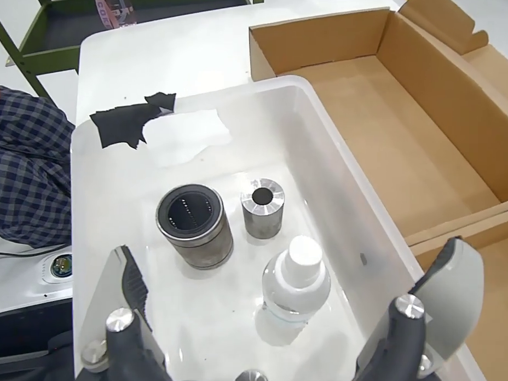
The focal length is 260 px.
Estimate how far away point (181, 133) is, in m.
0.224
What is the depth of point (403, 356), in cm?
7.1
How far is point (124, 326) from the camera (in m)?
0.079
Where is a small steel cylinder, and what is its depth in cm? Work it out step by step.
Pixel: (264, 198)
Edges: (262, 178), (262, 238)
Size in pixels = 238 − 178 = 60 px
Actual size ≈ 5.6 cm
Distance from the camera = focal length × actual size ÷ size in pixels = 260 × 5.6 ÷ 60 = 24.3 cm
